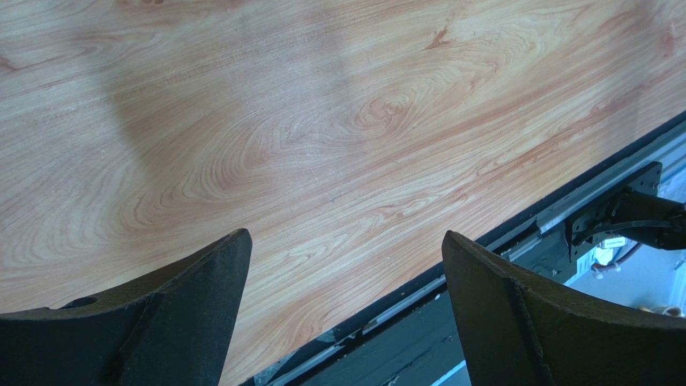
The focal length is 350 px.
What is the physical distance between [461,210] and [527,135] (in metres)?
0.10

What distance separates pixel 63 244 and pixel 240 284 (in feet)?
0.43

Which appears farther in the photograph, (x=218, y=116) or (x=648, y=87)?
(x=648, y=87)

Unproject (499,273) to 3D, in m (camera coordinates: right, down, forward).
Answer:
(0.042, 0.022, 0.097)

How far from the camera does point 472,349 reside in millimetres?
114

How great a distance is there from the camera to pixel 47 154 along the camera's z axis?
17.8 cm

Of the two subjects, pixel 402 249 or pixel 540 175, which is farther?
pixel 540 175

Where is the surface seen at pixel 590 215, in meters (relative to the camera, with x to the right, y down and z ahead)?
(0.312, 0.024, 0.444)

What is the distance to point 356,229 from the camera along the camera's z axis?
28.7 centimetres

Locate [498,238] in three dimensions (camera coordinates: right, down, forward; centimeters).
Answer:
(16.9, 4.7, 39.1)

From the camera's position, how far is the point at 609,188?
17.87 inches

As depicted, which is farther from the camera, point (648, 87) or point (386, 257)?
point (648, 87)

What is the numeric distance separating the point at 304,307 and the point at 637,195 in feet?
1.48

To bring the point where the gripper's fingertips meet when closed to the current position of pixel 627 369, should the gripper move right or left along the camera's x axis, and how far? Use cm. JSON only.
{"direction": "right", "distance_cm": 4.5}

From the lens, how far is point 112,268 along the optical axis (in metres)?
0.21

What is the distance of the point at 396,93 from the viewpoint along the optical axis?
26.4 cm

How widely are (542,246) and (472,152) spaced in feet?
0.63

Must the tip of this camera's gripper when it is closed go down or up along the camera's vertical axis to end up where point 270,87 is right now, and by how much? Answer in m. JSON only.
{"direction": "up", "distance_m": 0.088}

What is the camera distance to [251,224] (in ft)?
0.80

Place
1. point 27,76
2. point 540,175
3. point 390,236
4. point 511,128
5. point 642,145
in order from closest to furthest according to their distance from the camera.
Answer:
point 27,76, point 390,236, point 511,128, point 540,175, point 642,145

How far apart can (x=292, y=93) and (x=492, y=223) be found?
25.5 centimetres

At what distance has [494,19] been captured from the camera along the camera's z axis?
284 millimetres

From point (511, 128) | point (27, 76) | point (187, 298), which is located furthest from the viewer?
point (511, 128)

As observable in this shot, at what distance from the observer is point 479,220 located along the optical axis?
357 millimetres

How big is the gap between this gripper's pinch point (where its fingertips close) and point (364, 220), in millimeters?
140

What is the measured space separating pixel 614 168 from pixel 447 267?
44.4 centimetres

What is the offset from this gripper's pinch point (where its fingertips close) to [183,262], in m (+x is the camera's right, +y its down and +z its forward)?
(-0.049, 0.001, -0.046)
